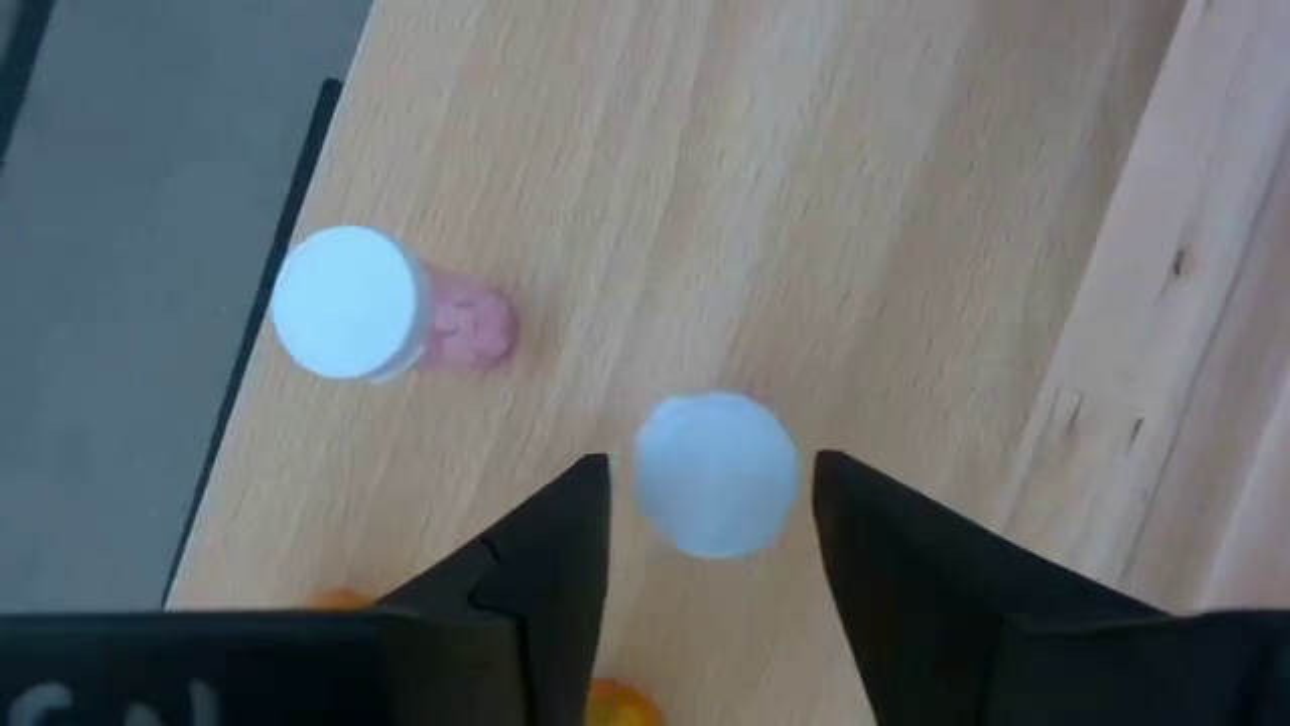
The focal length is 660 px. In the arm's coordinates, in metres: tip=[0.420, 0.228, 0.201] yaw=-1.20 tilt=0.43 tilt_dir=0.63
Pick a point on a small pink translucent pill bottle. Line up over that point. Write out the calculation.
Small pink translucent pill bottle: pixel (377, 315)
Spot straight below the gripper: (712, 483)
Error right in the picture: about -0.056 m
Error up in the picture: about 0.028 m
Picture right, in the arm's axes = (cos(yaw), sin(yaw)) = (cos(-1.20), sin(-1.20)) = (0.362, -0.932)
Picture up, in the arm's axes = (-sin(yaw), cos(yaw)) = (0.932, 0.362)
Move = error right * picture right + error up * picture up = -0.056 * (0.362, -0.932) + 0.028 * (0.932, 0.362) = (0.006, 0.062) m
Target = tip + move = (0.420, 0.228) + (0.006, 0.062) = (0.426, 0.290) m
Distance to move = sqrt(0.006^2 + 0.062^2) = 0.062 m
Lined up before moving (within 0.02 m)? 0.062 >= 0.02, so no
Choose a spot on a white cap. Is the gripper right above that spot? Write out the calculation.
White cap: pixel (714, 444)
Spot straight below the gripper: (712, 483)
Error right in the picture: about 0.000 m
Error up in the picture: about 0.006 m
Picture right, in the arm's axes = (cos(yaw), sin(yaw)) = (cos(-1.20), sin(-1.20)) = (0.362, -0.932)
Picture up, in the arm's axes = (-sin(yaw), cos(yaw)) = (0.932, 0.362)
Move = error right * picture right + error up * picture up = 0.000 * (0.362, -0.932) + 0.006 * (0.932, 0.362) = (0.006, 0.002) m
Target = tip + move = (0.420, 0.228) + (0.006, 0.002) = (0.426, 0.230) m
Distance to move = sqrt(0.006^2 + 0.002^2) = 0.006 m
Lined up (within 0.02 m)? 0.006 < 0.02, so yes
